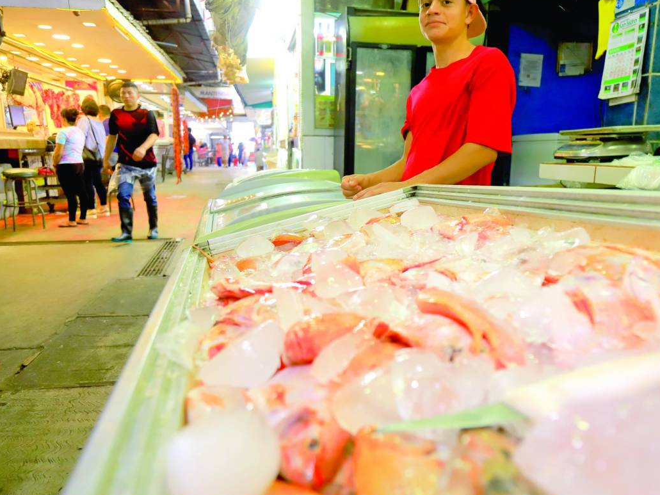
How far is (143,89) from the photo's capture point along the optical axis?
19.5m

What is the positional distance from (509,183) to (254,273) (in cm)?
596

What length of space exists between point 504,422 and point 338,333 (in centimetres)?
29

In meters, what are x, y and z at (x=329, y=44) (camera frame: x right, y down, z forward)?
(-0.01, -2.79, 5.96)

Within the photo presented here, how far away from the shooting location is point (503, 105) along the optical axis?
1.90m

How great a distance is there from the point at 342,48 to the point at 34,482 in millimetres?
5051

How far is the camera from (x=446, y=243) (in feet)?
3.88

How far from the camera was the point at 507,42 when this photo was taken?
541 cm

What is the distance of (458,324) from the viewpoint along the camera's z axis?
660 millimetres

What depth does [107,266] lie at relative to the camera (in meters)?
4.64

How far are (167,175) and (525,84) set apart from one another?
1709cm

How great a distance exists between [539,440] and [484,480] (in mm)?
65

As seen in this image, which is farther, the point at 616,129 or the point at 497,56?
the point at 616,129

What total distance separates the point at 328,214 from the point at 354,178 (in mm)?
633

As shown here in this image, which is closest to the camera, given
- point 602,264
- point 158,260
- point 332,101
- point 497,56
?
point 602,264

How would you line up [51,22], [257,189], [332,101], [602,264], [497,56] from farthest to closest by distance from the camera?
1. [51,22]
2. [332,101]
3. [257,189]
4. [497,56]
5. [602,264]

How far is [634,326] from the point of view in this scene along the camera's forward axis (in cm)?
60

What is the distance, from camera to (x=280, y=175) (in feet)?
9.97

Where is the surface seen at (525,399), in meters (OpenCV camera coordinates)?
(0.19, 0.15, 0.42)

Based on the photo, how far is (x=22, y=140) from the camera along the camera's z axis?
741 centimetres

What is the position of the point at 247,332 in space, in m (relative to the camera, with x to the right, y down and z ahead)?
(-0.13, 0.13, 0.68)

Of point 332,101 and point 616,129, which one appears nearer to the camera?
point 616,129

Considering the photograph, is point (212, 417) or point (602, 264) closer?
point (212, 417)
